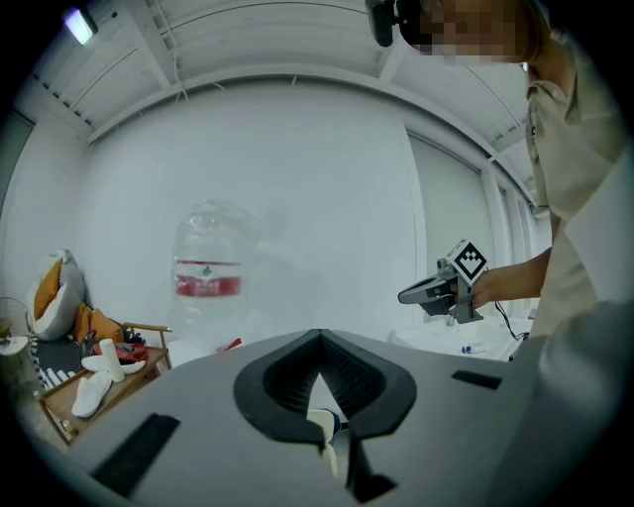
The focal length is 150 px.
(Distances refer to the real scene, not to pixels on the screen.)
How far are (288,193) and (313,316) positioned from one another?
679 millimetres

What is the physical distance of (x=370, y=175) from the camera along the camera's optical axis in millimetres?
861

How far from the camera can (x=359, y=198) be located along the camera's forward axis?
2.735ft

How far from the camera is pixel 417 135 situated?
3.878ft

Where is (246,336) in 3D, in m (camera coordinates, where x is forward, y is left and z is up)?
(0.689, 0.372, -0.436)

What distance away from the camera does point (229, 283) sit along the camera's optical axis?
420mm

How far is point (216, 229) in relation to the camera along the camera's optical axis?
1.300ft

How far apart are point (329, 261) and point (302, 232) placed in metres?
0.21

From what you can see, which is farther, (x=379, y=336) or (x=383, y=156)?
(x=383, y=156)

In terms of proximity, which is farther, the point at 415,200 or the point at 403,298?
the point at 415,200

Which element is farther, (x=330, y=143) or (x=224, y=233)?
(x=330, y=143)

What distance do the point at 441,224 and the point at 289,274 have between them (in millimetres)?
1343

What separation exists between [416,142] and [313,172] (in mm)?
1325

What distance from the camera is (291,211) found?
0.78 meters

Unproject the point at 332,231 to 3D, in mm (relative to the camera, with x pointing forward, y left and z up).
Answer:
(796, -86, 123)

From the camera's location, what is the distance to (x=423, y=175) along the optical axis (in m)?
1.12

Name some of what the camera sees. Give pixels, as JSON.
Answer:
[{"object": "bin", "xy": [327, 423]}]

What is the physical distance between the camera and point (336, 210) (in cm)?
81.0
